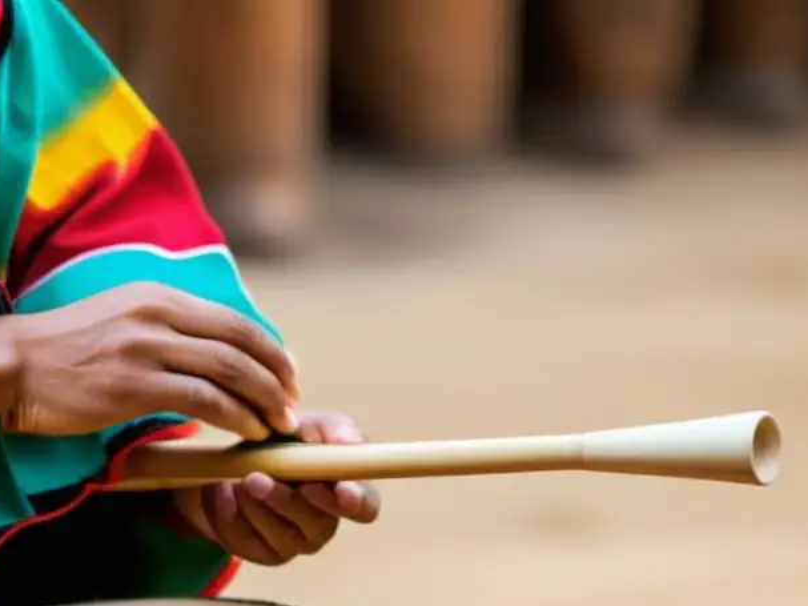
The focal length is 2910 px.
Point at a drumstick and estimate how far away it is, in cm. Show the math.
Pixel: (481, 456)
Edge pixels: (125, 466), (775, 445)
Size in pixels = √((775 - 125)² + (466 - 445)²) = 650 px
Actual size ≈ 36.5 cm
Distance from the camera = focal length · actual size / size in pixels = 2910 · 36.5 / 650 = 163.4 cm
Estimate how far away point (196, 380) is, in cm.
163.1
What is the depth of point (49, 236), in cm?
196.2
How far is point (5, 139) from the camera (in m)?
1.938
